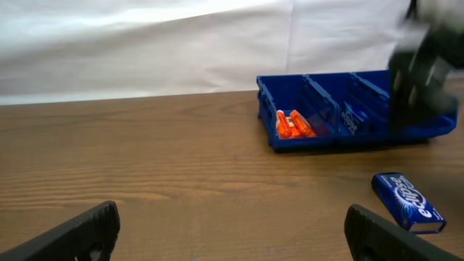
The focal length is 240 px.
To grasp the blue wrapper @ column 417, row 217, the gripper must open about 0.044 m.
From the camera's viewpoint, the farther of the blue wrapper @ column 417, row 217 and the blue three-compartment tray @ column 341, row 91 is the blue three-compartment tray.
